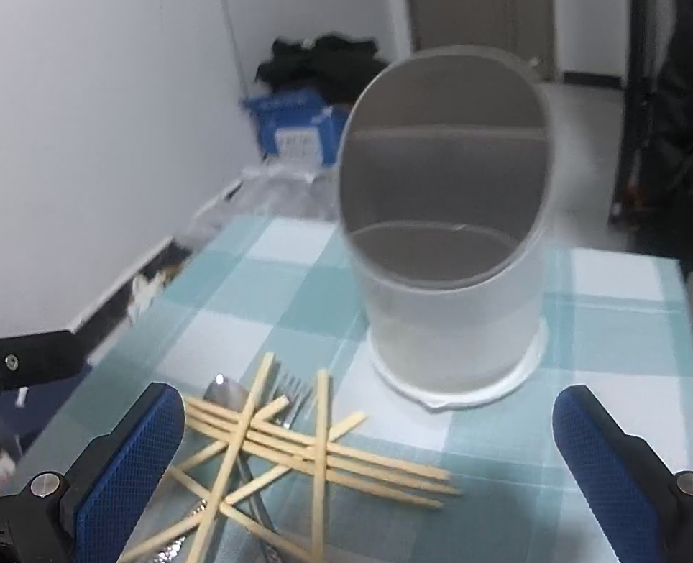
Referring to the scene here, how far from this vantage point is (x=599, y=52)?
187.4cm

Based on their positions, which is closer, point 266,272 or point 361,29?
point 266,272

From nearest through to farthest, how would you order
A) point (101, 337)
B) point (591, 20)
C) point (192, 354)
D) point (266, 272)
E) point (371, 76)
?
point (192, 354)
point (266, 272)
point (101, 337)
point (371, 76)
point (591, 20)

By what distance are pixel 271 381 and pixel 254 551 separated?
0.399 feet

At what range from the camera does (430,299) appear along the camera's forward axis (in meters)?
0.20

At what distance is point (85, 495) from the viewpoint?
6.6cm

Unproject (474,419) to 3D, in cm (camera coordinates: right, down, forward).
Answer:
(7.6, 8.3, 24.9)

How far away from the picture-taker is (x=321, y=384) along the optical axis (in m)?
0.28

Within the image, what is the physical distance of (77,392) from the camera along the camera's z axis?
311mm

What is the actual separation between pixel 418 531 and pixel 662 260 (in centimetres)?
29.5

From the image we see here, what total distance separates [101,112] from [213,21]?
0.49 metres

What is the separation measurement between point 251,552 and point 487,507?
0.421 feet

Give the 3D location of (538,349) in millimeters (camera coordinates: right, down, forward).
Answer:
(118, 43, 256)

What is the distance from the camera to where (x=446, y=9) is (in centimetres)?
214.4

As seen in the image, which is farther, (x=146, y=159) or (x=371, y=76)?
(x=371, y=76)

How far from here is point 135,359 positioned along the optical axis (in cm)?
33.4

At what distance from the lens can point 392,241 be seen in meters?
0.21
